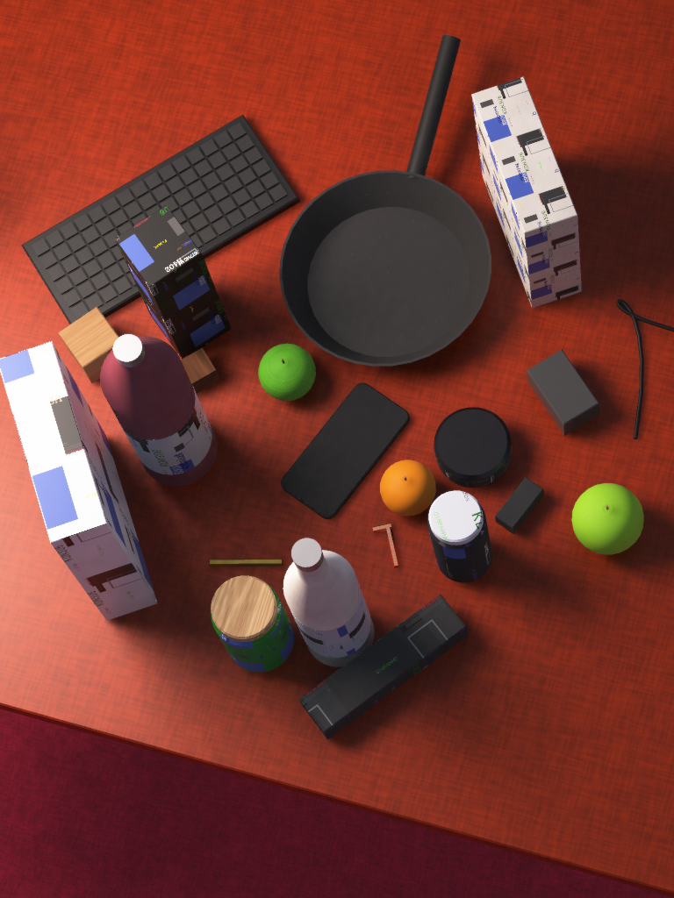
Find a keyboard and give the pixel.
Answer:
(197, 191)

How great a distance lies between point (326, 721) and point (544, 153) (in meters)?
0.647

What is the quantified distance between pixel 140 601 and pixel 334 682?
23.7cm

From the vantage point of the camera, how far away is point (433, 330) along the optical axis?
2925 mm

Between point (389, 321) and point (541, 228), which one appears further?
point (389, 321)

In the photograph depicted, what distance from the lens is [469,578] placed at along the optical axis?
110.48 inches

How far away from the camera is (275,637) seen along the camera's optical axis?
2.727m

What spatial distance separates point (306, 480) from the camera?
287.7cm

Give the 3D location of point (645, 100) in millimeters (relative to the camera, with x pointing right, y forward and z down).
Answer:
(357, 2995, -404)

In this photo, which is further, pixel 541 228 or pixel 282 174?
pixel 282 174

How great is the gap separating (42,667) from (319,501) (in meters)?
0.356

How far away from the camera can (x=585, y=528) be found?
2769 millimetres

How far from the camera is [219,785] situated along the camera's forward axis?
3.704 meters

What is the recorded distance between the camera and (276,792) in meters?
3.691

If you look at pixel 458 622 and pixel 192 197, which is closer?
pixel 458 622

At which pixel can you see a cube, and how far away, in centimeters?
(89, 342), 291.3 centimeters

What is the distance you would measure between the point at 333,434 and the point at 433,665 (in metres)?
0.287

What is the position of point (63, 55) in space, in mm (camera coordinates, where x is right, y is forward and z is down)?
(-327, 3099, -471)

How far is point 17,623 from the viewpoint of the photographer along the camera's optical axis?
286.8 cm
